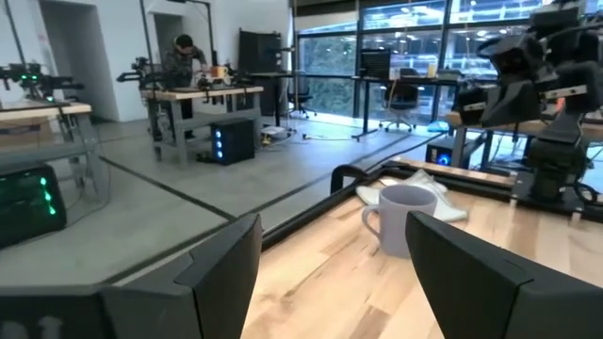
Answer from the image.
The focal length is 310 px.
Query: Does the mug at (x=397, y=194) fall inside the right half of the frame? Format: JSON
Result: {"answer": "yes"}
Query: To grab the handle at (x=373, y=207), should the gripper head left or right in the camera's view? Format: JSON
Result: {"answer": "right"}
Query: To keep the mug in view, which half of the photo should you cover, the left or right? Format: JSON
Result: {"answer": "left"}
